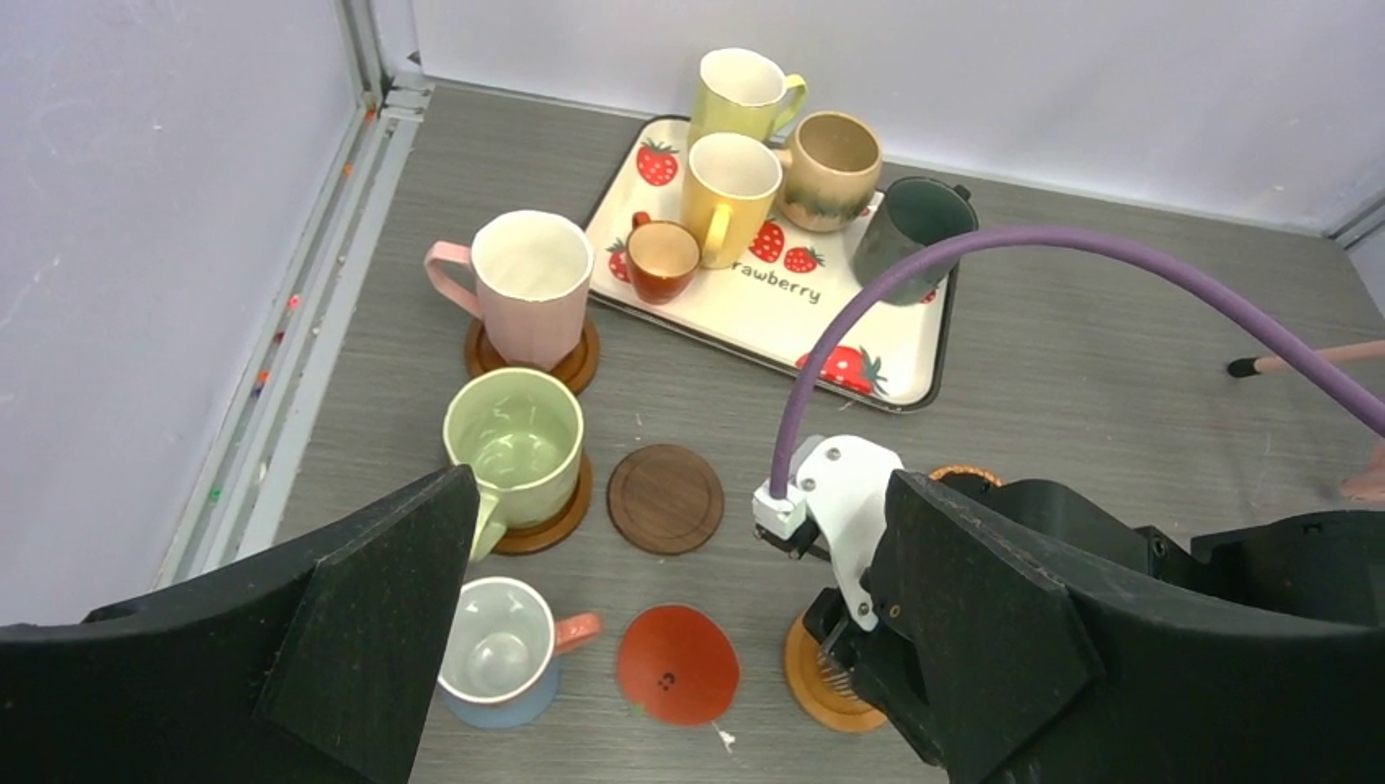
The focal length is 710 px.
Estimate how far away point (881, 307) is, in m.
0.681
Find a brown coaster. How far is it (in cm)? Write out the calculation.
Position in the image: (665, 502)
Opposite edges: (625, 459), (707, 541)
Size in pixels = sqrt((707 - 625)^2 + (541 - 459)^2) = 116 px
Physical size ≈ 8.9 cm
Depth = focal length * physical size / size in pixels = 710 * 8.9 / 116 = 54.5 cm
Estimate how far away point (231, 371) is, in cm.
55.9
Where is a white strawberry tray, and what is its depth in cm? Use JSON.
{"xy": [757, 309], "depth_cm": 65.3}
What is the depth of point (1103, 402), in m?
0.676
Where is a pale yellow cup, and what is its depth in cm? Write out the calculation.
Position in the image: (734, 178)
Opposite edges: (719, 268), (740, 134)
Size in pixels = sqrt((740 - 719)^2 + (268 - 134)^2) = 136 px
Physical size ≈ 11.8 cm
Depth = focal length * physical size / size in pixels = 710 * 11.8 / 136 = 61.6 cm
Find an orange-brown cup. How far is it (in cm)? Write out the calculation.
Position in the image: (660, 244)
Opposite edges: (647, 301), (672, 221)
Size in pixels = sqrt((672 - 647)^2 + (301 - 221)^2) = 84 px
Physical size ≈ 7.2 cm
Depth = focal length * physical size / size in pixels = 710 * 7.2 / 84 = 60.9 cm
